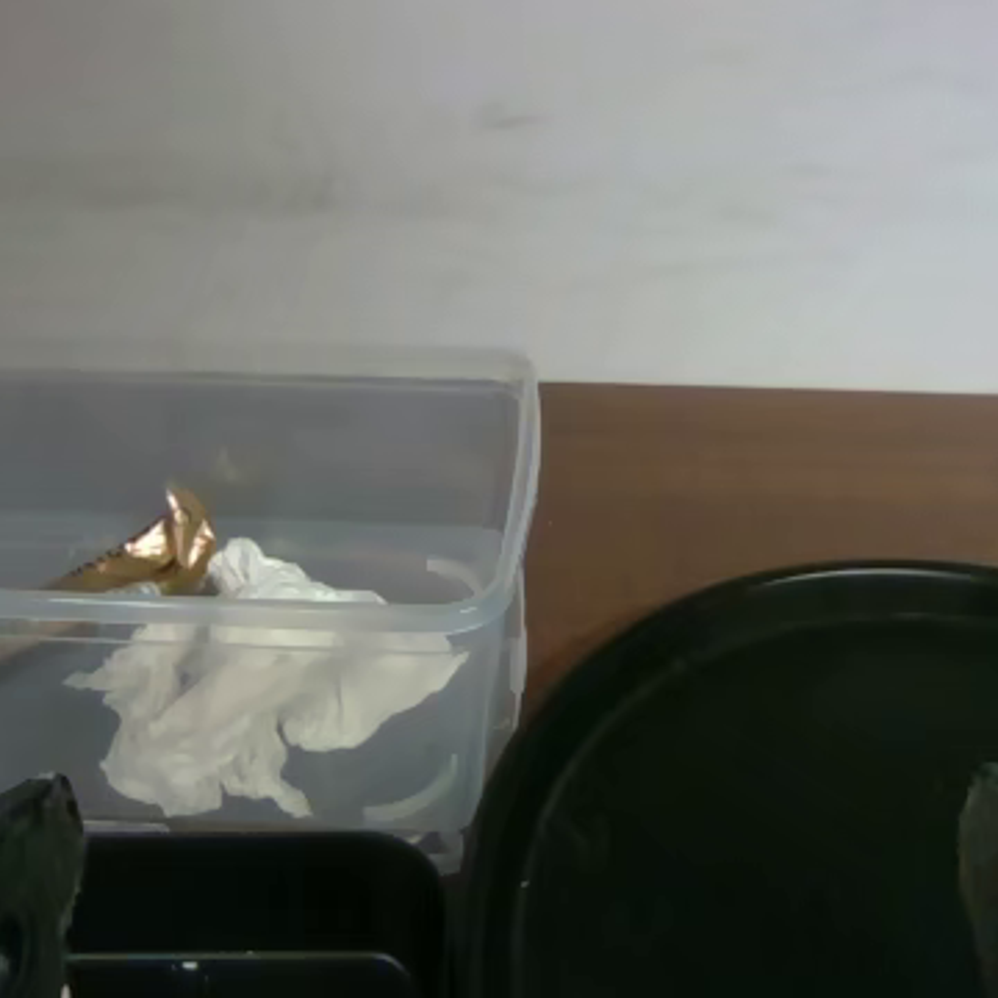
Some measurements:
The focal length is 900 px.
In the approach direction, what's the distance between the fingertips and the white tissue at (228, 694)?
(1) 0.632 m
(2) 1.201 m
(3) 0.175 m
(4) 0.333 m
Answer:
(3)
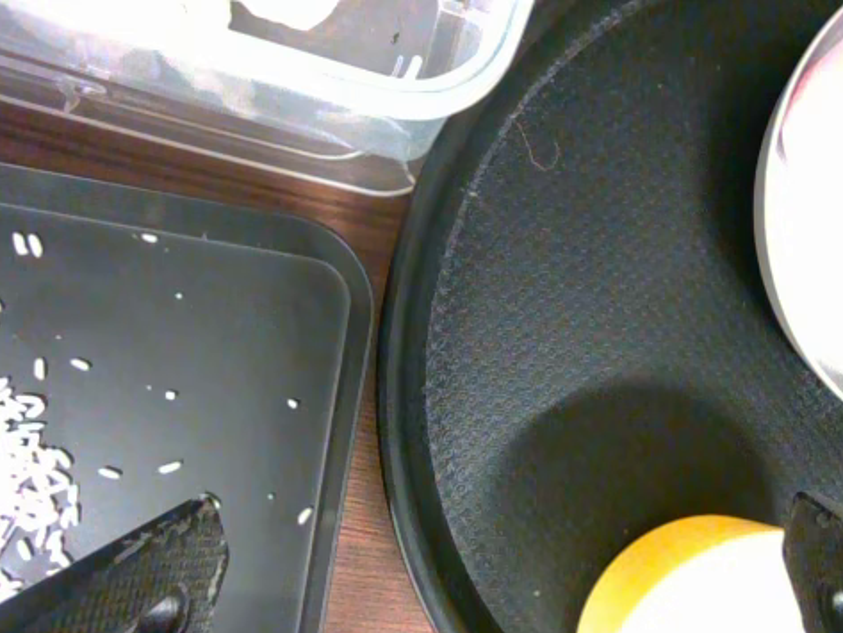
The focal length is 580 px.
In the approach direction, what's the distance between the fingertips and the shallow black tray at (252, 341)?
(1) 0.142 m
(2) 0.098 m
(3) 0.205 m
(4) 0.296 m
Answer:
(2)
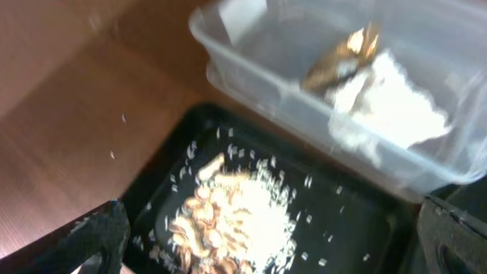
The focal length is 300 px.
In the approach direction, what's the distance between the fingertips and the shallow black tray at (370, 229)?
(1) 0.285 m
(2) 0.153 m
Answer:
(2)
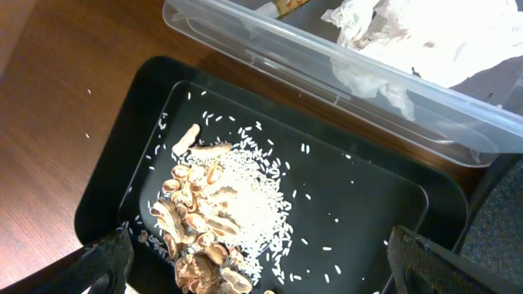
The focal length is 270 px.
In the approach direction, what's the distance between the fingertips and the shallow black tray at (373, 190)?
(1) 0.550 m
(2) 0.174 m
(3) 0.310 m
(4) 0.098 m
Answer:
(4)
